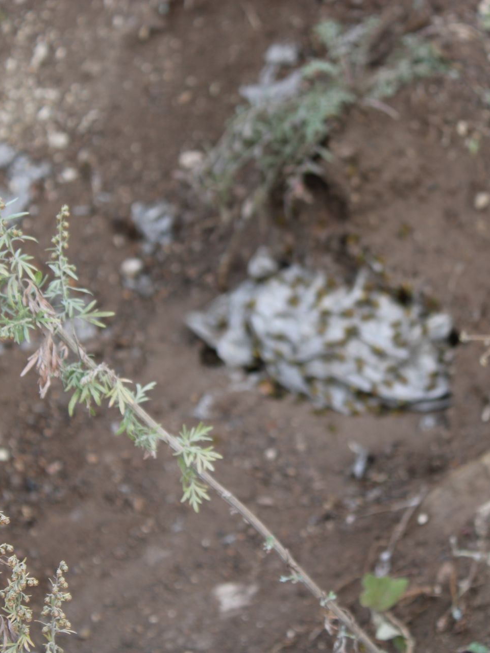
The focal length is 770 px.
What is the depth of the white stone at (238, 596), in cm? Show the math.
Edge pixels: (213, 590), (257, 590)
Real size ≈ 14.0 cm
Size in the image = 257 − 213 = 44 px
Distance = focal length × real size ÷ size in the image = 770 × 14.0 ÷ 44 = 245.0 cm
